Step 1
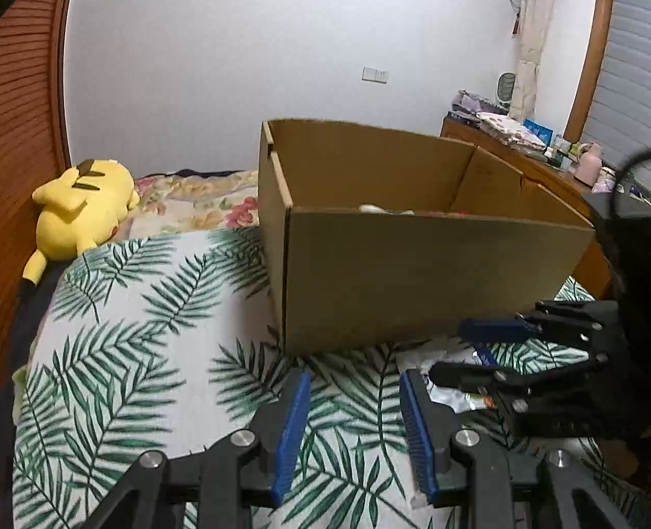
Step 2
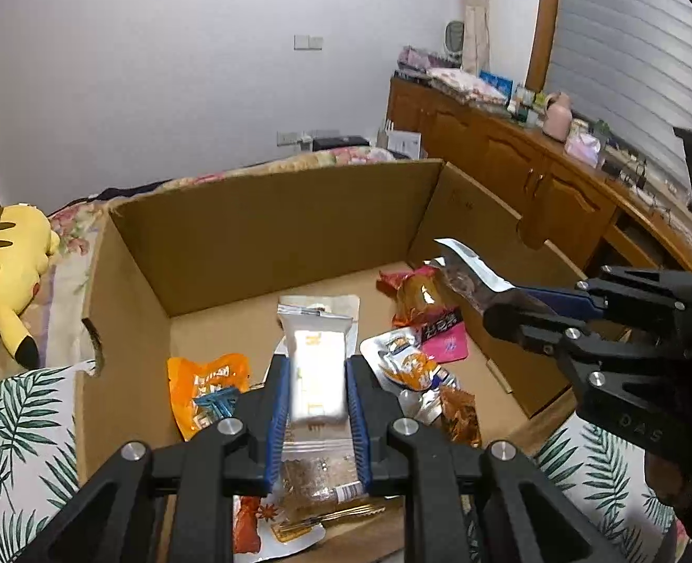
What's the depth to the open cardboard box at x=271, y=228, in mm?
262
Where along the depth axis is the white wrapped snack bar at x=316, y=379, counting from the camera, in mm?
115
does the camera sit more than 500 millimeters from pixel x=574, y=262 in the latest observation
Yes.
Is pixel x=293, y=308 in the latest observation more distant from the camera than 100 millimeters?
Yes.
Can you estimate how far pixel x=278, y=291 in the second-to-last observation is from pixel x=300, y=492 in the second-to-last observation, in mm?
133
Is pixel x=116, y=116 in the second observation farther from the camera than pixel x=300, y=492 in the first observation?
Yes.
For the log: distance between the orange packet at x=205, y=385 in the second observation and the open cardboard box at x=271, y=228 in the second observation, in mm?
138
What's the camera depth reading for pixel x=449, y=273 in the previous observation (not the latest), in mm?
210
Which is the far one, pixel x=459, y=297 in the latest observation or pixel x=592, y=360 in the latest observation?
pixel x=459, y=297 in the latest observation
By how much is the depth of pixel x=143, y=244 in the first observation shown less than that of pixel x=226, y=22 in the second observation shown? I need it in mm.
828
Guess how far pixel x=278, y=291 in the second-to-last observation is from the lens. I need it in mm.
218
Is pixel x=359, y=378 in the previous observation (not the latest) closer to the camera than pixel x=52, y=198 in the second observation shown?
Yes.
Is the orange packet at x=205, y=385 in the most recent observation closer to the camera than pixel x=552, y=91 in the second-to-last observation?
Yes.
